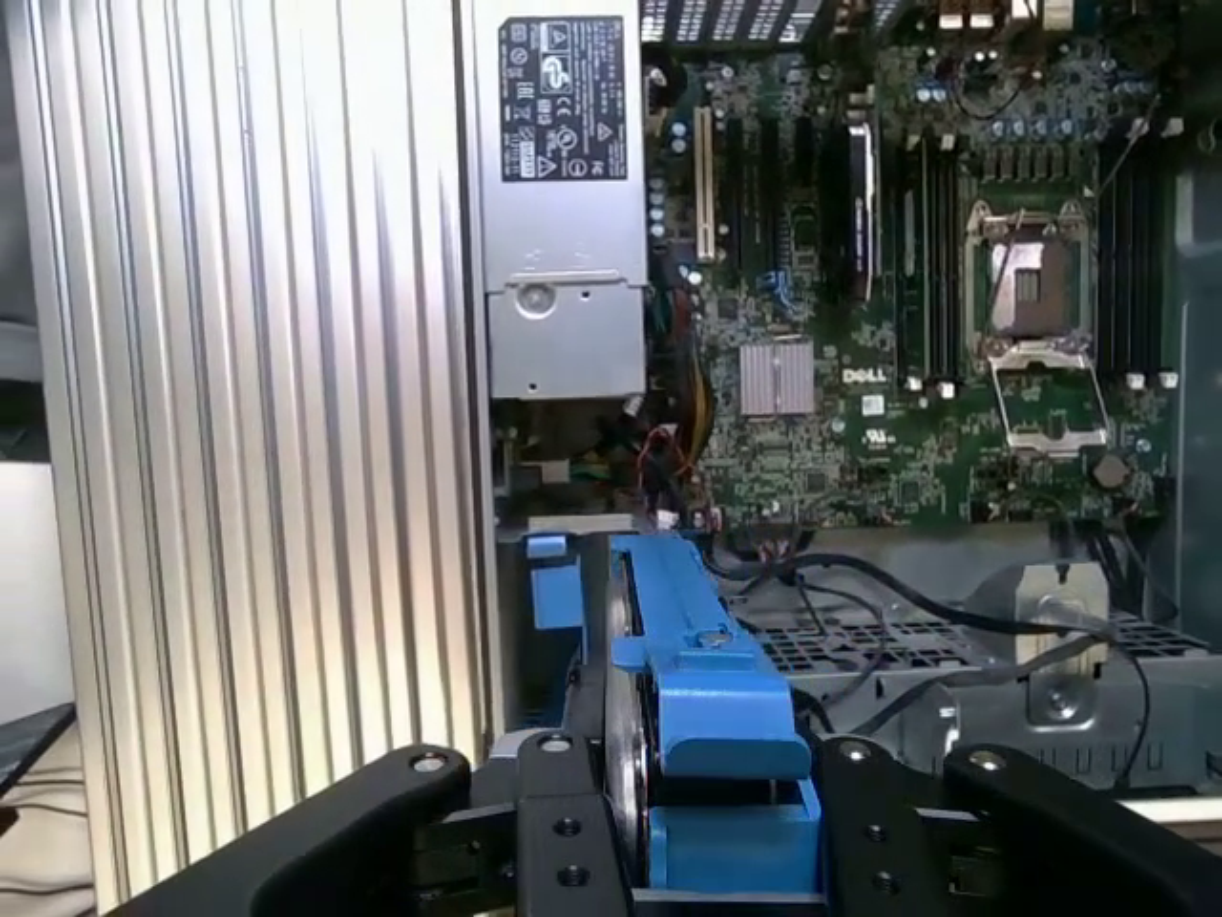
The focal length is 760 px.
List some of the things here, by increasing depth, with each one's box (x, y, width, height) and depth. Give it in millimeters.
- black cable: [852, 636, 250, 101]; 385 mm
- green motherboard: [651, 40, 529, 485]; 454 mm
- silver ribbed metal panel: [8, 0, 481, 909]; 464 mm
- black cable: [697, 525, 116, 58]; 473 mm
- black cable: [739, 552, 374, 88]; 474 mm
- black cable: [1086, 531, 56, 84]; 485 mm

